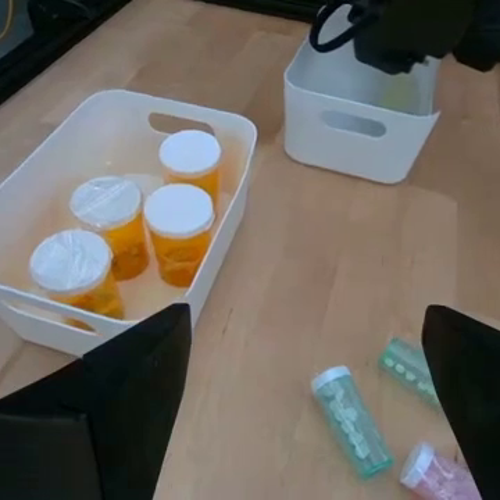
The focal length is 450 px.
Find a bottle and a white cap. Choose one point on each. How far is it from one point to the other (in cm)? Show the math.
Bottle: pixel (104, 200), depth ~ 29.3 cm
White cap: pixel (179, 213), depth ~ 29.3 cm
Offset in the image plane ~ 5.0 cm
Depth offset = 29.3 - 29.3 = 0.0 cm
Distance = sqrt(offset in the image plane**2 + depth offset**2) = sqrt(5.0**2 + 0.0**2) = 5.0 cm
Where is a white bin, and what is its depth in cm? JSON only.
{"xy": [104, 140], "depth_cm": 37.1}
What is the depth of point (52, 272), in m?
0.253
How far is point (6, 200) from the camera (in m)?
0.284
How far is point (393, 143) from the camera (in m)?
0.402
